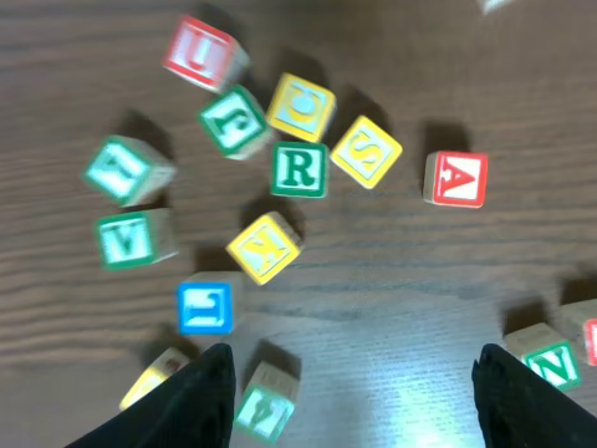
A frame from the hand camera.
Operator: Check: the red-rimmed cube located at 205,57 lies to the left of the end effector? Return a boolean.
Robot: True
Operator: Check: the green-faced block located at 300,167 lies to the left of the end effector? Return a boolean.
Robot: True
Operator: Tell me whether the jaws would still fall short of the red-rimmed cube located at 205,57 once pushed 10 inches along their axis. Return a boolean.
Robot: False
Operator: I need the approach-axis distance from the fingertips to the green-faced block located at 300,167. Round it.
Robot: 14 centimeters.
